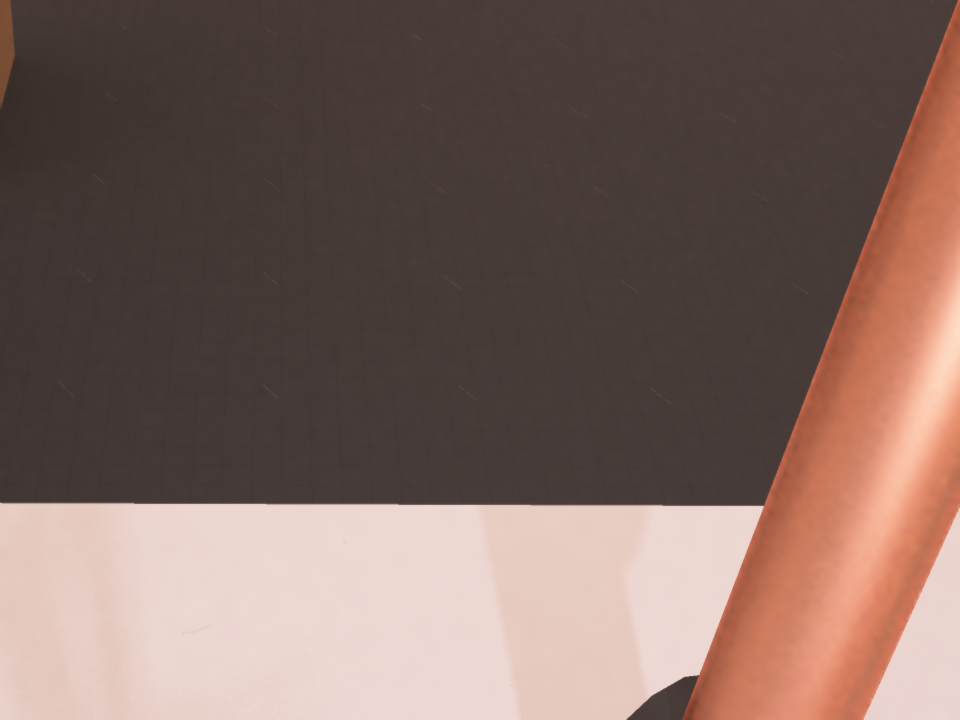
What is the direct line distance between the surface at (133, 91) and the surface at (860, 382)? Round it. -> 2.3 meters.
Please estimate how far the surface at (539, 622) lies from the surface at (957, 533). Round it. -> 0.2 meters.
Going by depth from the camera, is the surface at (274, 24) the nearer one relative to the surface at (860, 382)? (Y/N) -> N.
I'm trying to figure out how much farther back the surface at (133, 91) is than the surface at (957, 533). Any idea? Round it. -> 1.8 meters.
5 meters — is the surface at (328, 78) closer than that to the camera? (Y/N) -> Y.
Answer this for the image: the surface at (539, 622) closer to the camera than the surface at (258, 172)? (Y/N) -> Y.
